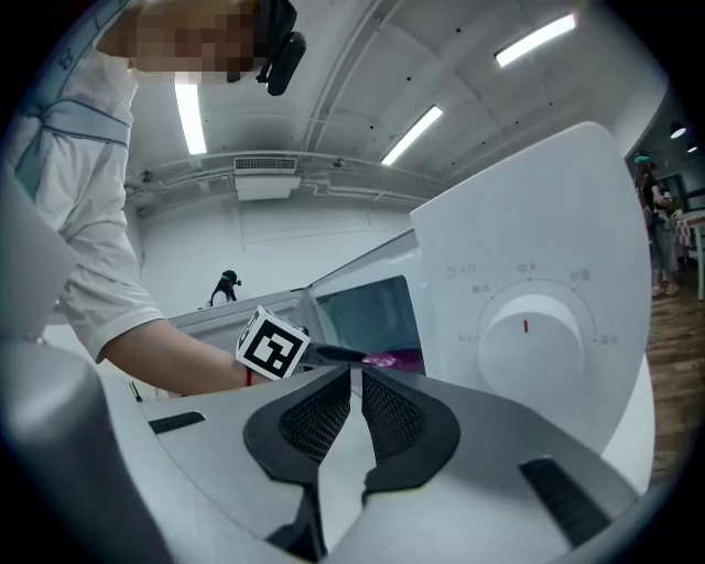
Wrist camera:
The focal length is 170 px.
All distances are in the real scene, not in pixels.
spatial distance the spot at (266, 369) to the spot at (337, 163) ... 2.70 m
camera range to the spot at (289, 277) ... 2.64 m
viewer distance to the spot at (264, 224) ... 2.55 m
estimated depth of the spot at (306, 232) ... 2.87 m
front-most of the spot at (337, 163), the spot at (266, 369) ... the spot at (266, 369)
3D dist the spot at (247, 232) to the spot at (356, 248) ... 2.00 m
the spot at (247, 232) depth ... 2.41 m
